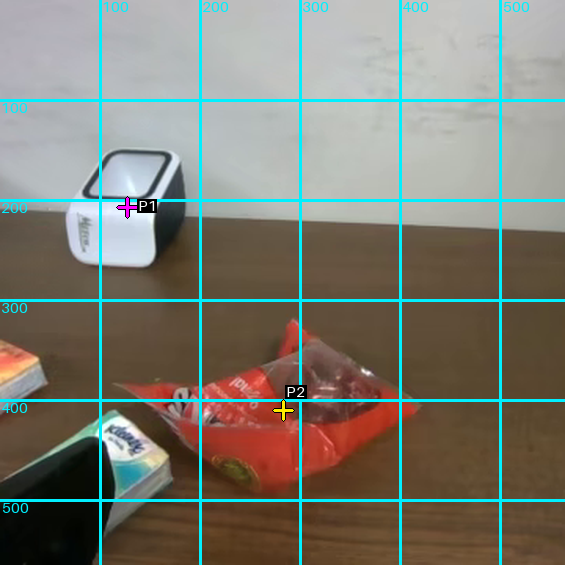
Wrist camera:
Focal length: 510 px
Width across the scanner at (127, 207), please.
12.9cm

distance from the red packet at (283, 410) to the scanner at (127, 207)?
30.7cm

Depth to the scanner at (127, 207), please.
50.2cm

